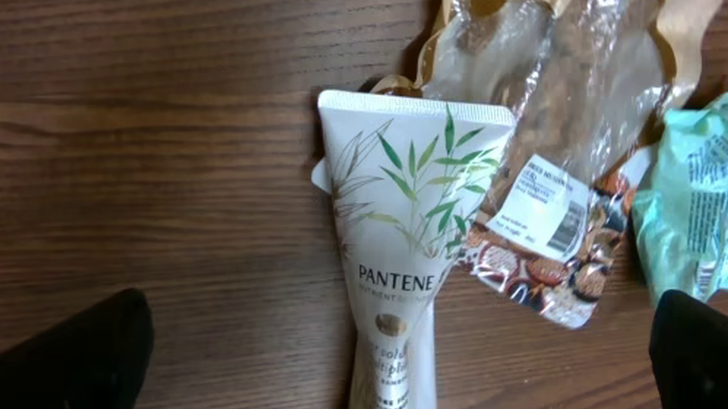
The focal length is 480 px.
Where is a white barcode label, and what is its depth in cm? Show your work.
Pixel: (540, 219)
Edges: (526, 247), (569, 175)
Size in pixels = sqrt((569 - 526)^2 + (247 - 175)^2) = 84 px
Physical size: about 3.9 cm
Distance = focal length * physical size / size in pixels = 480 * 3.9 / 84 = 22.3 cm
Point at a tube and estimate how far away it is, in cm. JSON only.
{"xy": [412, 148], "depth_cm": 19.2}
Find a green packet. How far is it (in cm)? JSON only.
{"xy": [695, 208], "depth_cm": 23.9}
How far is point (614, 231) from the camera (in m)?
0.235
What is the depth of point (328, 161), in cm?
20.4
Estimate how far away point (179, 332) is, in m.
0.218
